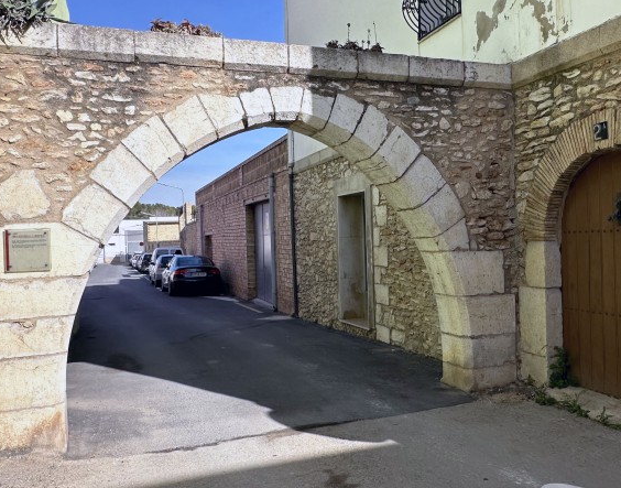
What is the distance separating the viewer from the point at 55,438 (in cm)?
430

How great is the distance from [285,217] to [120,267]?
30.4 metres

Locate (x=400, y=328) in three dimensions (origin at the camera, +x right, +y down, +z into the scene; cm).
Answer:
(122, 114, 763)

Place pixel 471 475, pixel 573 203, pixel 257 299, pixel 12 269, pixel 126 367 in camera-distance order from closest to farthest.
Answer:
pixel 471 475, pixel 12 269, pixel 573 203, pixel 126 367, pixel 257 299

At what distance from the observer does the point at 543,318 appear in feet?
16.9

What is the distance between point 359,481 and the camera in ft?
11.7

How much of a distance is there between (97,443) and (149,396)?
132 cm

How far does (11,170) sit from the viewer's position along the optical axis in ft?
14.0

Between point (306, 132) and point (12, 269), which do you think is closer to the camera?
point (12, 269)

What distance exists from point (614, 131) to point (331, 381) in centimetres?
366

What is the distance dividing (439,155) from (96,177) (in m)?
2.95

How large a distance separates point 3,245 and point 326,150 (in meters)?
6.31

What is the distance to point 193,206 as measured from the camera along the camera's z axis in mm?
30736

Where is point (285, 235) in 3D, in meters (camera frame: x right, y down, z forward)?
(-0.50, -0.19, 12.15)

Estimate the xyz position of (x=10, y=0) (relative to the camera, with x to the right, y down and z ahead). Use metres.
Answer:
(-2.11, -1.72, 4.19)

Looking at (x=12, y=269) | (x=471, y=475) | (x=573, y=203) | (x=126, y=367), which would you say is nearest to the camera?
(x=471, y=475)

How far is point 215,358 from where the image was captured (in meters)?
7.48

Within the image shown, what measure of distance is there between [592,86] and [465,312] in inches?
89.6

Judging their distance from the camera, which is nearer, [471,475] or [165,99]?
[471,475]

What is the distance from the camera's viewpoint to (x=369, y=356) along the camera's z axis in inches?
287

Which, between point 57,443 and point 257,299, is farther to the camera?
point 257,299

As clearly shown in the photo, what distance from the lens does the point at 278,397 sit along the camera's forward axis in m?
5.57

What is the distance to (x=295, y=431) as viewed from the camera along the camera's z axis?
180 inches
